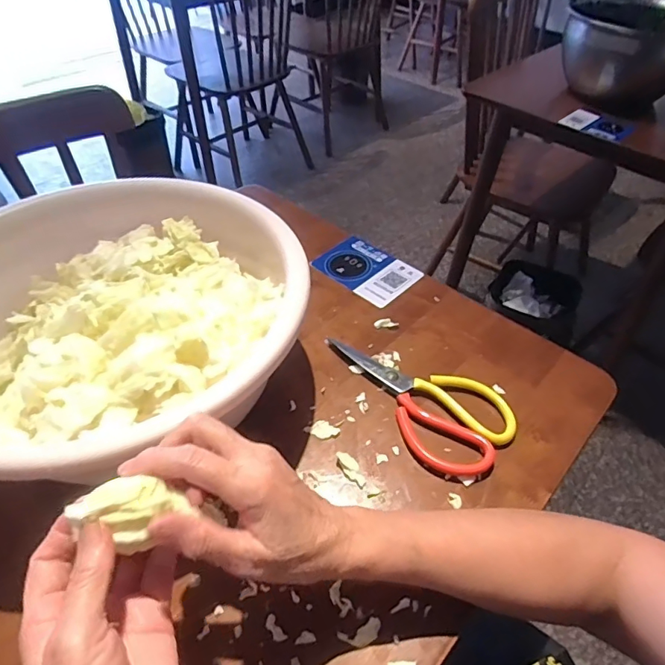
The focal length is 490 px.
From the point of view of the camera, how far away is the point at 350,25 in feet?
7.457

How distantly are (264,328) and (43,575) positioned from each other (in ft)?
0.698

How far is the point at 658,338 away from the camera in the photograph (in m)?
1.425

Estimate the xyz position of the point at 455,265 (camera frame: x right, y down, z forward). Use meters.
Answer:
(0.392, -0.212, 1.531)

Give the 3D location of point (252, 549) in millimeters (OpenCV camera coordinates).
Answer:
(-45, 122, 272)

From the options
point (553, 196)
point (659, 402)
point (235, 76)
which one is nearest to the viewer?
point (659, 402)

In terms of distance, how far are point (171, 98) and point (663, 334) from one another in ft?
8.073

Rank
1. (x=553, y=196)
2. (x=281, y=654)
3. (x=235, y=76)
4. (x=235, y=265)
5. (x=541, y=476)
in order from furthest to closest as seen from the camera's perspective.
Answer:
(x=235, y=76)
(x=553, y=196)
(x=235, y=265)
(x=541, y=476)
(x=281, y=654)

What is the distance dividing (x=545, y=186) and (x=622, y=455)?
2.564 feet

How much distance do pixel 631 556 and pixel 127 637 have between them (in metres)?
0.315

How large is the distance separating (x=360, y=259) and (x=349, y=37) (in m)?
2.121

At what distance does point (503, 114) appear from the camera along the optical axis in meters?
1.125

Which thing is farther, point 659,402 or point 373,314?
point 659,402

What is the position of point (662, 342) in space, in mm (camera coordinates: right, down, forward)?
(1003, 31, 1425)

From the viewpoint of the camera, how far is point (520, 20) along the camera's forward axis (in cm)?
157.1

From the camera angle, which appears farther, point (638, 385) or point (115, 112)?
point (115, 112)

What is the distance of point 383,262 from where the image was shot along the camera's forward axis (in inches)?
25.43

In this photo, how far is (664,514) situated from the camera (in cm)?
118.2

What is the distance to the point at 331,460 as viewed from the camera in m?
0.441

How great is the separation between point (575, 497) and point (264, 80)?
6.224 ft

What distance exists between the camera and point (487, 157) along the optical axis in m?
1.255

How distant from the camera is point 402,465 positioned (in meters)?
0.438

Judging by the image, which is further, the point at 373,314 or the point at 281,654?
the point at 373,314
